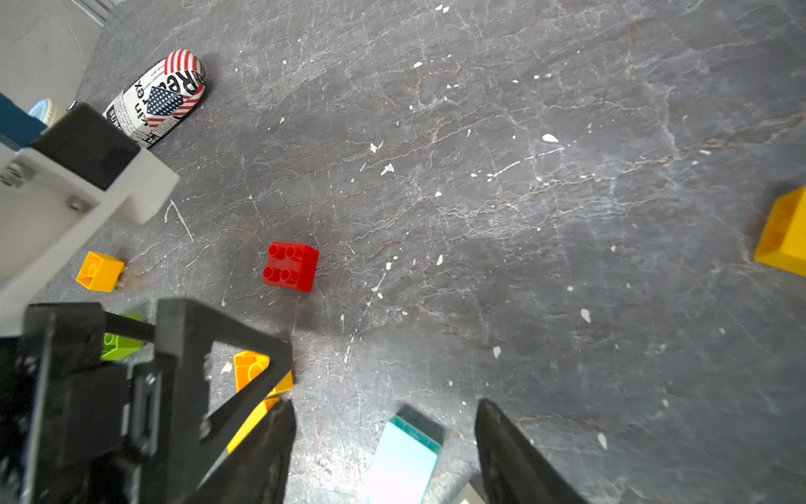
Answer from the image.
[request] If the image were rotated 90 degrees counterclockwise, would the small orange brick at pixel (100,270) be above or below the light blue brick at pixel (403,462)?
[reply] below
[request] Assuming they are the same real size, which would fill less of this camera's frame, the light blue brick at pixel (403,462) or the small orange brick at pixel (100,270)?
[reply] the small orange brick
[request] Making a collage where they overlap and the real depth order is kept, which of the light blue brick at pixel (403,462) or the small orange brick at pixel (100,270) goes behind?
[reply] the small orange brick
